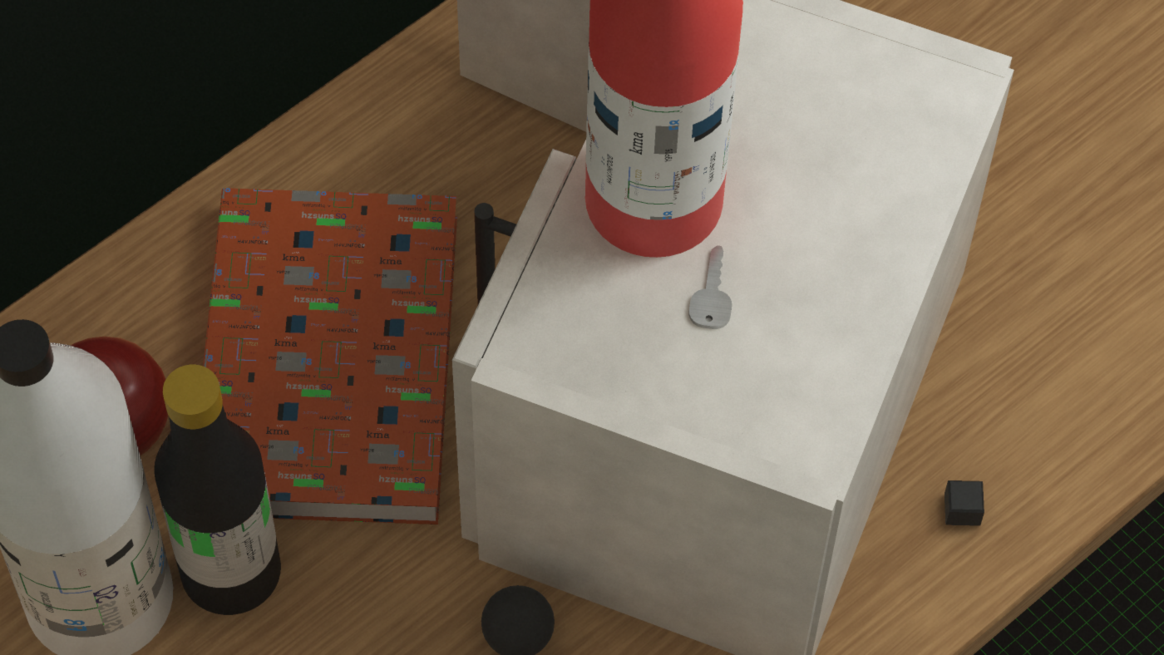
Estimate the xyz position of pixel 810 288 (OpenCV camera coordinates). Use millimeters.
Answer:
(123, -21, 1630)

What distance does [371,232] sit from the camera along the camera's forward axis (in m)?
1.881

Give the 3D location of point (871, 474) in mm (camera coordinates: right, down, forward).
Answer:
(164, 83, 1713)

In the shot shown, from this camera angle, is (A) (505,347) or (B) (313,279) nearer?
(A) (505,347)

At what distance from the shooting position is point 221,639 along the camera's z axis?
1.775 metres

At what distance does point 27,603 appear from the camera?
5.645 feet

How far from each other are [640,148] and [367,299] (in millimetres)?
361

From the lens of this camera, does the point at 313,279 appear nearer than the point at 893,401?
No

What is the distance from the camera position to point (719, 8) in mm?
1469

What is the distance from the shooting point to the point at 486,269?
1.748 meters

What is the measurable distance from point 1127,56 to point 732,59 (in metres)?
0.555

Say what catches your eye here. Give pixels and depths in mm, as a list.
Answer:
- ball [517, 621]: 1739 mm
- key [712, 297]: 1623 mm

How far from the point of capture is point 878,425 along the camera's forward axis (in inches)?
64.05

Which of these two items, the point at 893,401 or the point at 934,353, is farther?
the point at 934,353

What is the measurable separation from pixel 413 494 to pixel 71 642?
218mm

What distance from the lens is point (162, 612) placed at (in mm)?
1768

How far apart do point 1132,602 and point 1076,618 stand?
2.02 inches

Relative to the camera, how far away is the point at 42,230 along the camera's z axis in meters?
2.379
